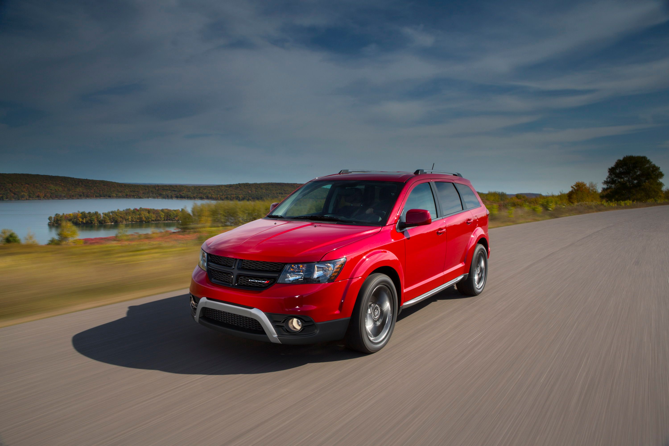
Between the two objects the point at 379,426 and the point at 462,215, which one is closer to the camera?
the point at 379,426

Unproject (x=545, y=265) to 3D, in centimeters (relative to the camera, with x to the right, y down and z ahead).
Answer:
(419, 85, 876)

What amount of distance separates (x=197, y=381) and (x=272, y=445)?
1144mm

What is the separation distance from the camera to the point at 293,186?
2422 cm

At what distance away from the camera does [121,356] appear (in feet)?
13.2

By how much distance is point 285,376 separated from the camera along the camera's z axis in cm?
362

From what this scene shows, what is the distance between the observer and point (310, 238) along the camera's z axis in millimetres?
4086

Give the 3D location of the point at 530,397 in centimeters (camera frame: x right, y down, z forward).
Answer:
(143, 127, 321)

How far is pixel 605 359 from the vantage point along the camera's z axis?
3941 mm

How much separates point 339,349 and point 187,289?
3470 millimetres

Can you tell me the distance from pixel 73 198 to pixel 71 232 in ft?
21.6

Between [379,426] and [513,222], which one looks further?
[513,222]

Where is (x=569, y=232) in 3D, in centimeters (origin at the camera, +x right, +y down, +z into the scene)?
(849, 33, 1592)

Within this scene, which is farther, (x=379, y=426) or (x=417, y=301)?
(x=417, y=301)

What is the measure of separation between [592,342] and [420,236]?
2.00 metres

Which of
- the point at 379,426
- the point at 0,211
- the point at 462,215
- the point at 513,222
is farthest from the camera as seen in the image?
the point at 513,222

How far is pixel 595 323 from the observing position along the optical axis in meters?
5.01

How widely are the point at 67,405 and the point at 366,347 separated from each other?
2.37 meters

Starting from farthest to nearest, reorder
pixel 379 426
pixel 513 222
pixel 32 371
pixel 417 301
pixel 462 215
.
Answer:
pixel 513 222 → pixel 462 215 → pixel 417 301 → pixel 32 371 → pixel 379 426

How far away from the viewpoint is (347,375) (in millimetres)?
3660

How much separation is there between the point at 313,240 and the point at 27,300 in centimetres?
457

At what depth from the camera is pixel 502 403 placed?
3.12m

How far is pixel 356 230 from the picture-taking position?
4.34 m
